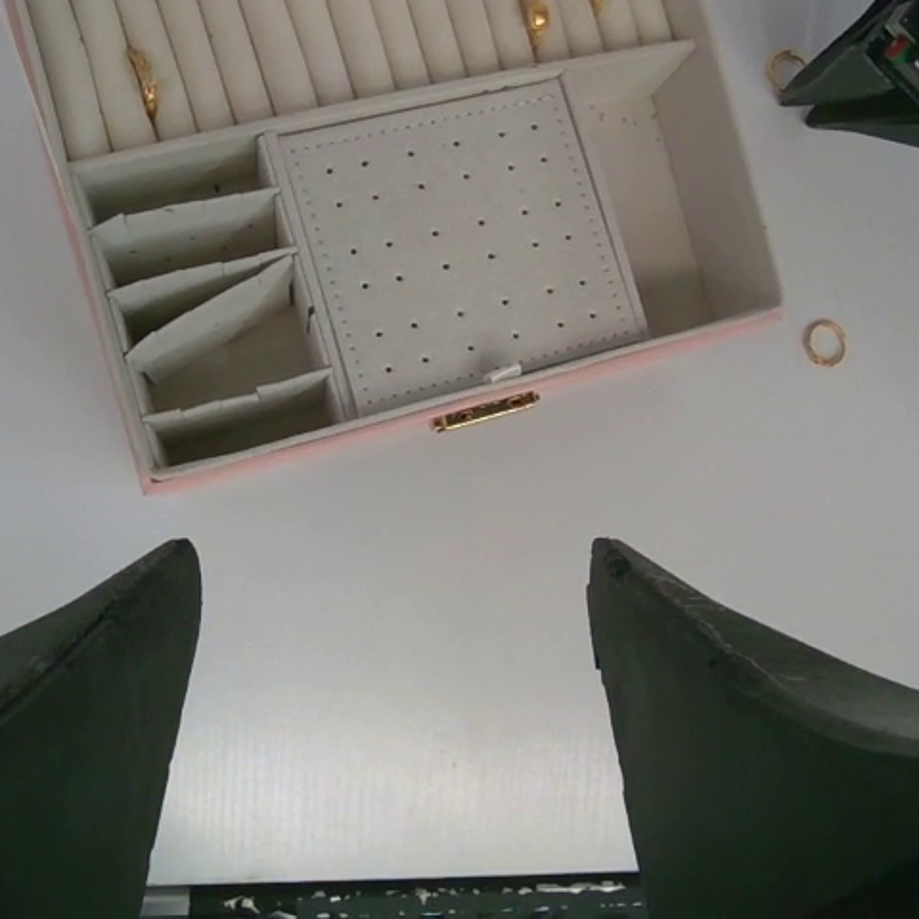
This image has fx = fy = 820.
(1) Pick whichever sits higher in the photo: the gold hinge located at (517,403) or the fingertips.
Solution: the gold hinge located at (517,403)
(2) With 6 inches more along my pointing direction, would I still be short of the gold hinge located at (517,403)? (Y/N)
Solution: N
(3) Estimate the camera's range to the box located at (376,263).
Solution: 10.5 inches
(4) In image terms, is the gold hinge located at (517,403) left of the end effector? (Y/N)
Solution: N
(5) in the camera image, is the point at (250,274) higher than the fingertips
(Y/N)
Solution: Y
